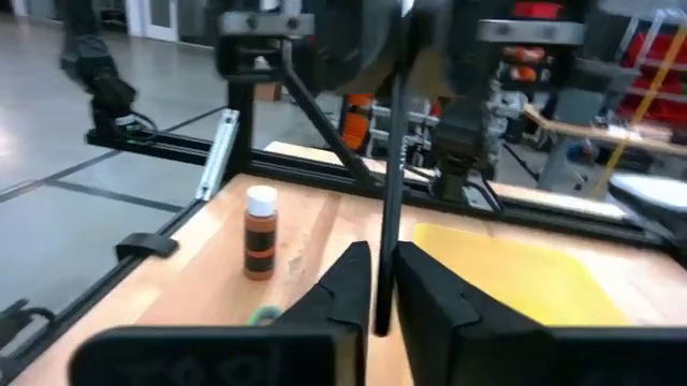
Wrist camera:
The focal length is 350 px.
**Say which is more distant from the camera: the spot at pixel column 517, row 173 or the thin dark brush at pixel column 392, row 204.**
the spot at pixel column 517, row 173

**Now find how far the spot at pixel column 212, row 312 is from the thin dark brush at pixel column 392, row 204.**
around 27.8cm

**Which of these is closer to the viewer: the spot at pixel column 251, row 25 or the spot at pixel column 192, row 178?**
the spot at pixel column 251, row 25

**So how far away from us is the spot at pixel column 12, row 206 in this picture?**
around 166.1cm

